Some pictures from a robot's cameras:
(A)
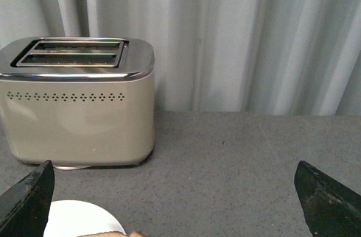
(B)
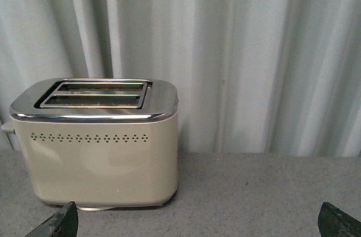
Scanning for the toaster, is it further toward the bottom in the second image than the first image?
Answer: Yes
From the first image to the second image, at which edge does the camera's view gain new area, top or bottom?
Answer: Top
